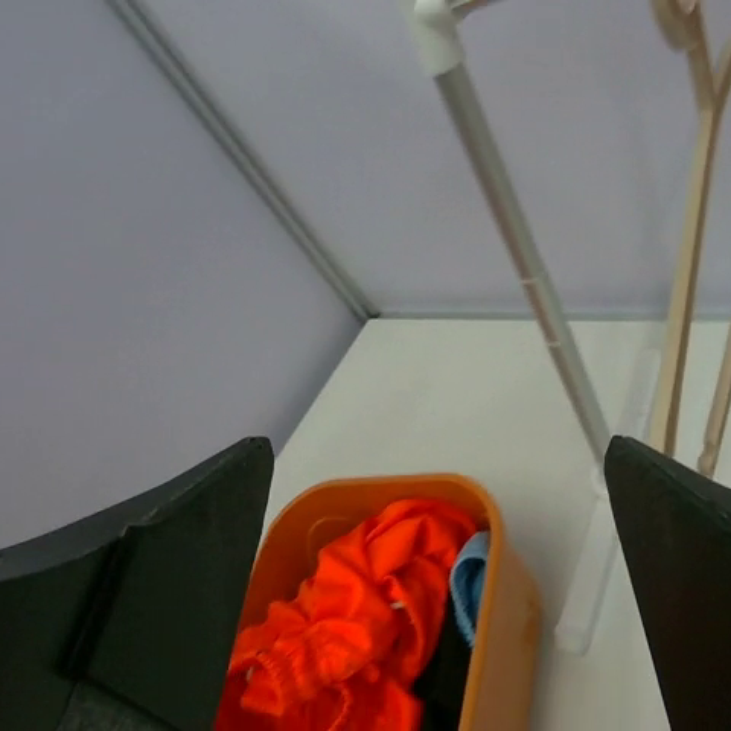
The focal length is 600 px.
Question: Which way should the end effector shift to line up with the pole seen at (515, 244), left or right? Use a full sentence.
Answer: The side of the gripper that the pole seen at (515, 244) is on is the right.

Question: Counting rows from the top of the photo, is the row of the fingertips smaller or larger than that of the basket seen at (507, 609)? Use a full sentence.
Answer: The row number is smaller for the fingertips.

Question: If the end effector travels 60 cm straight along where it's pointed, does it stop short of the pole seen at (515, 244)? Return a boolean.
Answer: False

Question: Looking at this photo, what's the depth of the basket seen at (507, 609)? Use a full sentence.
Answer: The depth of the basket seen at (507, 609) is 49 cm.

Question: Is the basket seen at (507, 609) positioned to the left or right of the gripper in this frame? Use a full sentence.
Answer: Horizontally, the basket seen at (507, 609) is offset from the gripper to the right.

